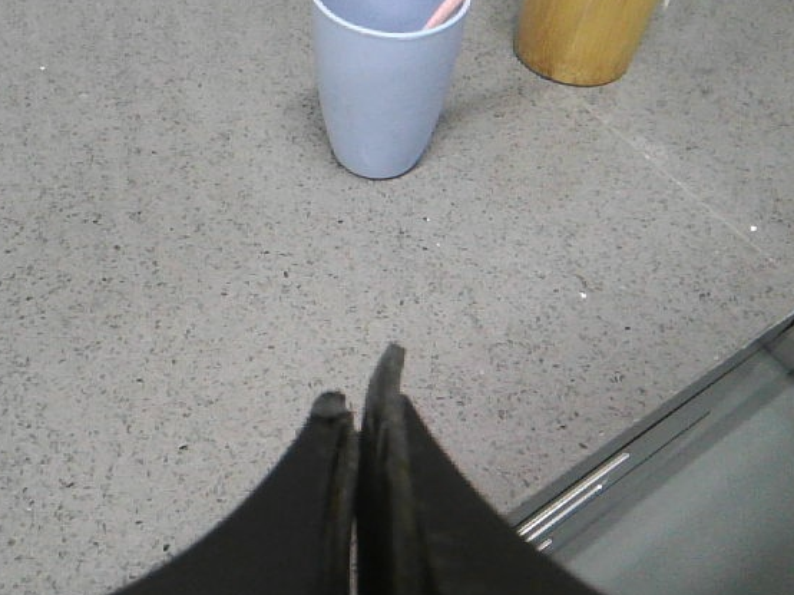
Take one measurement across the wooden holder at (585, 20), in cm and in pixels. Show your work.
Real size ≈ 7.8 cm
Edges: (518, 28), (644, 28)
Size in the image = 644 - 518 = 126 px
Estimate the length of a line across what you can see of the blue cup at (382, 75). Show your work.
Real size ≈ 6.8 cm
Edges: (317, 75), (450, 75)
Size in the image = 450 - 317 = 133 px
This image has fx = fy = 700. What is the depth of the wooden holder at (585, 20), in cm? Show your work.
Distance = focal length × real size / size in the image = 700 × 7.8 / 126 = 43.3 cm
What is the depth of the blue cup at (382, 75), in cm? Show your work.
Distance = focal length × real size / size in the image = 700 × 6.8 / 133 = 35.8 cm
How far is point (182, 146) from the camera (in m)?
0.418
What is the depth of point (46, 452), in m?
0.303
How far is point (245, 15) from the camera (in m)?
0.502
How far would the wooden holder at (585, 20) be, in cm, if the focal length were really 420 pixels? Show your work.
Distance = focal length × real size / size in the image = 420 × 7.8 / 126 = 26.0 cm
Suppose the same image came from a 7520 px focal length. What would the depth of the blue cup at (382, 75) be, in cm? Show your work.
Distance = focal length × real size / size in the image = 7520 × 6.8 / 133 = 384.5 cm
